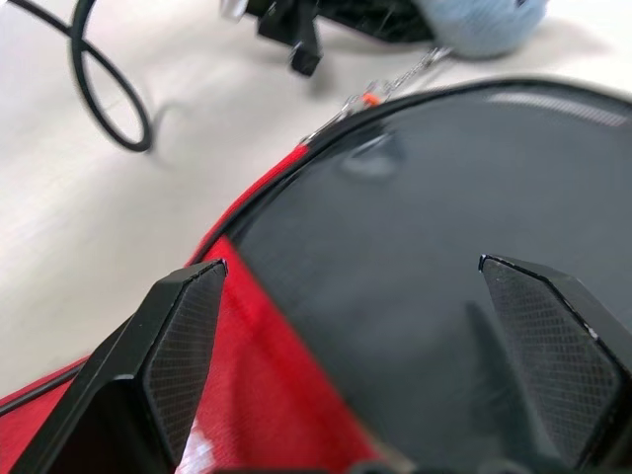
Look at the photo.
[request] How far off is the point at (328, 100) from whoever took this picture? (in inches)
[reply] 8.5
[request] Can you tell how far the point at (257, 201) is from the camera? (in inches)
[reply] 6.2
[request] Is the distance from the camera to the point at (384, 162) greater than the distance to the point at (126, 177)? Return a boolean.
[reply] false
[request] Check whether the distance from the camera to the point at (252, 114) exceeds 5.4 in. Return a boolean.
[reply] true
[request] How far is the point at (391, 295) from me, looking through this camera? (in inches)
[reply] 4.9
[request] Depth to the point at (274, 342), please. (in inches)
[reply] 4.7
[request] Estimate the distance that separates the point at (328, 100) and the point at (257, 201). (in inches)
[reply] 3.6
